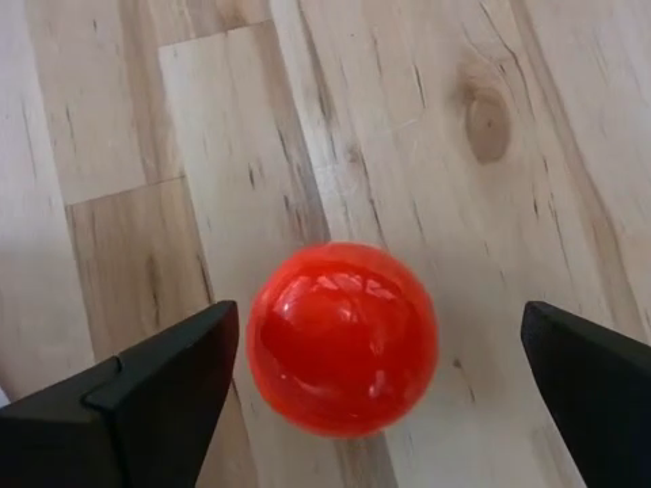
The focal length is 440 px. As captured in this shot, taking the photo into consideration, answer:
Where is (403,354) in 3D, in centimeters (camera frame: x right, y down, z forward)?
(2.0, 2.9, 11.3)

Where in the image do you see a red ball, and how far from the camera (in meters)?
[343, 336], 0.112 meters

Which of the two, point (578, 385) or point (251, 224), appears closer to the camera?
point (578, 385)

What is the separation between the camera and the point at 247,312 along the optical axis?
15.1 centimetres

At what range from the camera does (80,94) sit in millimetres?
162

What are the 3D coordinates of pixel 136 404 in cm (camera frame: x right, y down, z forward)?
(-2.7, 2.3, 6.4)

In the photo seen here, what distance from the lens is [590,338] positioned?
3.17 inches

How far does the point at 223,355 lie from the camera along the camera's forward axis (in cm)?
9.6

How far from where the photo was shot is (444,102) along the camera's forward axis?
15.8cm

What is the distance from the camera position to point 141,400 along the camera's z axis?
6.6 centimetres

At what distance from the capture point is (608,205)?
0.496ft

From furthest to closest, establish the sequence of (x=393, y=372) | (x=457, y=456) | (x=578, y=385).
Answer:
1. (x=457, y=456)
2. (x=393, y=372)
3. (x=578, y=385)

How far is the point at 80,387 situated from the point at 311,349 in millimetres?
58

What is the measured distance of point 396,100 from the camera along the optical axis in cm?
15.9

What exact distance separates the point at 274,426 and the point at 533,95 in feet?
0.488

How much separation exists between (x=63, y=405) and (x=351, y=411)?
0.239 ft

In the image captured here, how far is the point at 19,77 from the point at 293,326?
5.49 inches

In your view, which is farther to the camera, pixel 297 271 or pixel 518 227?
pixel 518 227
